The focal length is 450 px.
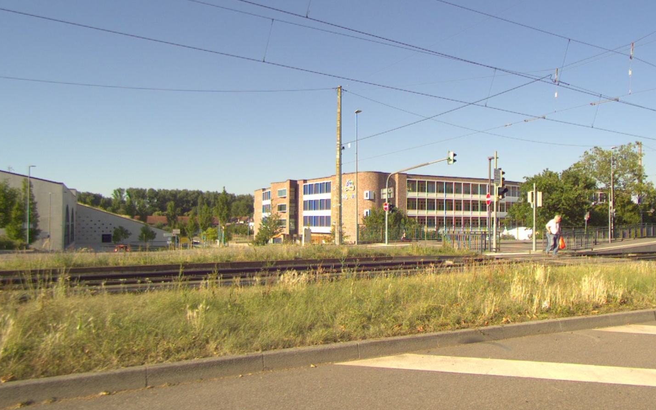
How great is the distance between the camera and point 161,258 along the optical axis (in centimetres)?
1294

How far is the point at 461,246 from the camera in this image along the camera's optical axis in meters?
18.4

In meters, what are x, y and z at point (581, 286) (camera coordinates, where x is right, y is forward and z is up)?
(4.01, 6.93, -1.24)

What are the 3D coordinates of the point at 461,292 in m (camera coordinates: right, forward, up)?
(1.98, 6.59, -1.25)

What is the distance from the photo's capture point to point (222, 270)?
1258cm

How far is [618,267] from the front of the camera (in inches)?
376

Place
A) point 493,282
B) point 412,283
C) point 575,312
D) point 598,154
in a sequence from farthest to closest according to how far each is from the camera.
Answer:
1. point 598,154
2. point 493,282
3. point 412,283
4. point 575,312

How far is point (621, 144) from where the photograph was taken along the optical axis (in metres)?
52.1

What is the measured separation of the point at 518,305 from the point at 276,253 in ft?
30.3

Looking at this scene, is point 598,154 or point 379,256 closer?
point 379,256

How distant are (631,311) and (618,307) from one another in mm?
220

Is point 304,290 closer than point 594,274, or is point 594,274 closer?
point 304,290

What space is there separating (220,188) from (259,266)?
99.0ft

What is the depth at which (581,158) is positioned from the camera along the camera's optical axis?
54340mm

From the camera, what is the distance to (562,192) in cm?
4603

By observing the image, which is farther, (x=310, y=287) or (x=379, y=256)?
(x=379, y=256)

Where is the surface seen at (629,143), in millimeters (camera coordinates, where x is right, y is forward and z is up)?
(35872, 52115, 6980)

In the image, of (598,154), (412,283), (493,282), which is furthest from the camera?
(598,154)

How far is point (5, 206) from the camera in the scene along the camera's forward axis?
42.6 m

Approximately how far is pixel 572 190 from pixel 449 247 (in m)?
36.8

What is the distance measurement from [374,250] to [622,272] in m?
8.30

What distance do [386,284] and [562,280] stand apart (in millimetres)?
3153

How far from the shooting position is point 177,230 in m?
58.7
